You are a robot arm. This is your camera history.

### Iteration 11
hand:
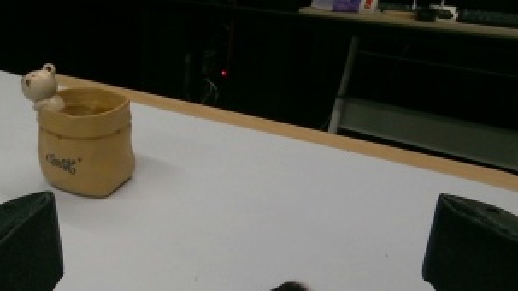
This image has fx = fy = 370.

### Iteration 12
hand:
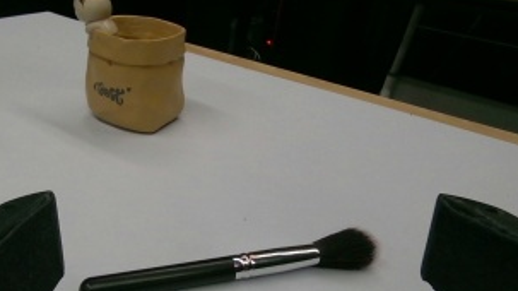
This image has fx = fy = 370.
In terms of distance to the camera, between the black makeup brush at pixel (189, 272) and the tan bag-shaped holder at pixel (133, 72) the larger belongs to the tan bag-shaped holder.
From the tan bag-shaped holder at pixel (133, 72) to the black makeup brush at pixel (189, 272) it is 17.0 centimeters.
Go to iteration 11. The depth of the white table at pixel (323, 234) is 29.6 centimeters.
